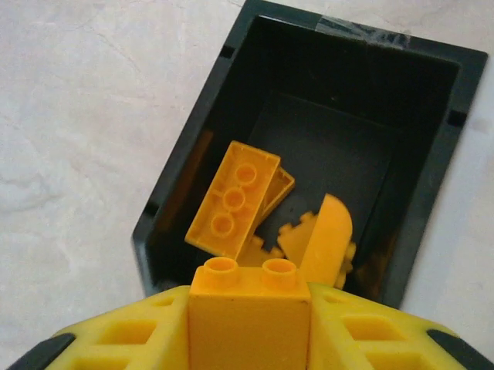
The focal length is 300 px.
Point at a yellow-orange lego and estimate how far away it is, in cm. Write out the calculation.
Position in the image: (227, 219)
Edge pixels: (210, 252), (260, 149)
Size in the image = sqrt((260 - 210)**2 + (252 - 149)**2) = 114 px
Actual size ~ 6.4 cm
Depth = focal length * actual size / size in the image = 300 * 6.4 / 114 = 16.8 cm
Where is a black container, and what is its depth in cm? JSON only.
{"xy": [360, 107], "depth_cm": 19.9}
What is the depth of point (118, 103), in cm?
25.6
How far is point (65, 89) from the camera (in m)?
0.269
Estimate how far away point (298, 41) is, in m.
0.163
